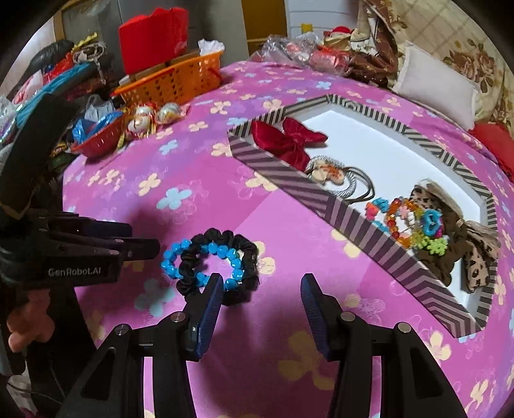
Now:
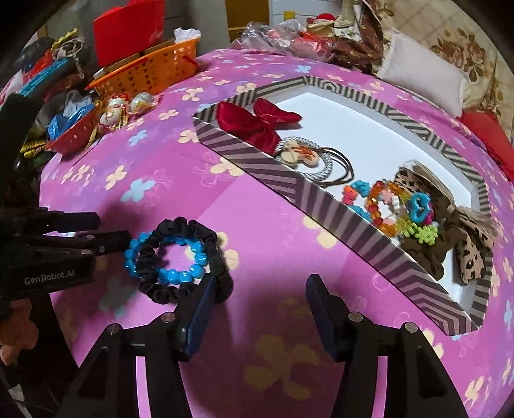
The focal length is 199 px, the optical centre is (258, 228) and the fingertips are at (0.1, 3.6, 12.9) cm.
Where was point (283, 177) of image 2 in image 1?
[314, 194]
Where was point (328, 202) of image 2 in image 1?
[355, 218]
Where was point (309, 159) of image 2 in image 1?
[336, 177]
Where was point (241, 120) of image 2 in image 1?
[273, 138]
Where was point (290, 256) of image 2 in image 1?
[320, 263]
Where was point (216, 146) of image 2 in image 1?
[251, 161]
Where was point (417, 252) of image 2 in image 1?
[429, 262]
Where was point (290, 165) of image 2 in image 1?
[320, 183]
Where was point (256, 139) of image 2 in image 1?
[288, 157]
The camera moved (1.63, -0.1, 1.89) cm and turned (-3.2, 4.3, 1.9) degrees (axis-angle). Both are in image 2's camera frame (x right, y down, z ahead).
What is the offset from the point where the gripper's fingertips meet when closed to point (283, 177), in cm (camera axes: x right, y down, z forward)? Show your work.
In image 1: (314, 194)
Lens distortion: too large to triangulate
Depth ≈ 13.9 cm
Right of the camera = (x - centre x) · depth / focal length = (283 - 258) · 13.9 / 199 = 1.7 cm
Down from the camera = (y - centre y) · depth / focal length = (177 - 228) · 13.9 / 199 = -3.6 cm
From the fingertips = (right, down, depth) - fingertips = (1.7, -3.6, 13.9) - (0.1, 3.6, 12.9) = (1.6, -7.2, 1.0) cm
If I closed now, would that point be between the fingertips? no
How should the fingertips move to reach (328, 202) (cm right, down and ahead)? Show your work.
In image 1: (355, 218)
Lens distortion: small
Corrected for the turn = (355, 218) rotated by (3.2, -4.3, -1.9) degrees = (337, 204)
Shift in x = 337 - 328 = 9 px, too small to triangulate
Depth ≈ 11.9 cm
Right of the camera ≈ 4.4 cm
Down from the camera ≈ -1.7 cm
From the fingertips = (right, down, depth) - fingertips = (4.4, -1.7, 11.9) - (0.1, 3.6, 12.9) = (4.3, -5.3, -1.0) cm
If I closed now, would that point be between the fingertips? no
